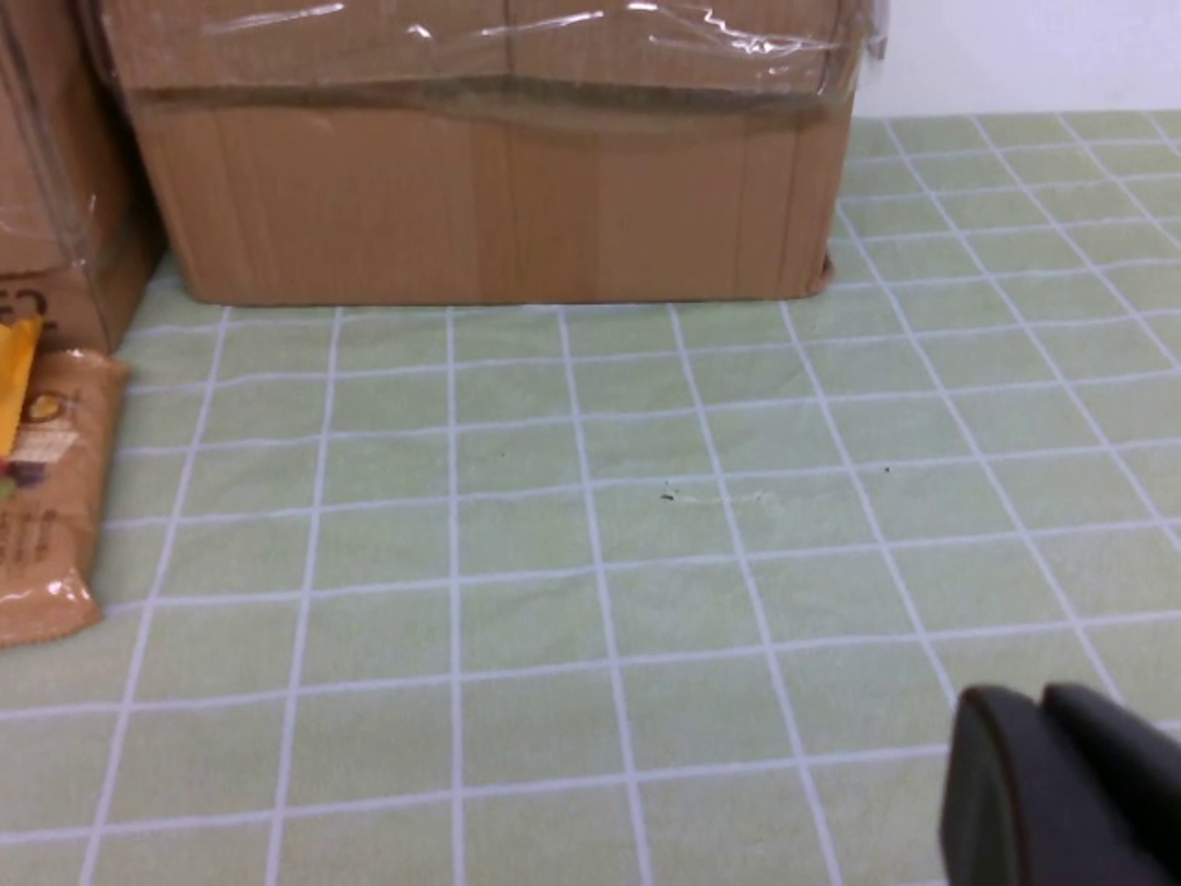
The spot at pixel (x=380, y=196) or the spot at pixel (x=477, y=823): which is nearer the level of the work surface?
spot at pixel (x=477, y=823)
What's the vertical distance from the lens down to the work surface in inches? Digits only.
10.9
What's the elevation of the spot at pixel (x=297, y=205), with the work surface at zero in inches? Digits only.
2.1
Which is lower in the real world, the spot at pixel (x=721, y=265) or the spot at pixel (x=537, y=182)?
spot at pixel (x=721, y=265)
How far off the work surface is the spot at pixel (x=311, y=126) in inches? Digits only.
3.5
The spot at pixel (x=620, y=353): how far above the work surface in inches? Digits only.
0.0
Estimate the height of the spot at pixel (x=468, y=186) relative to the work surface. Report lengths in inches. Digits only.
2.4
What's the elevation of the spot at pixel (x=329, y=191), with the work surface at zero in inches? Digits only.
2.3
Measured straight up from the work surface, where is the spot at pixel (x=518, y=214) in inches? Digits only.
1.9
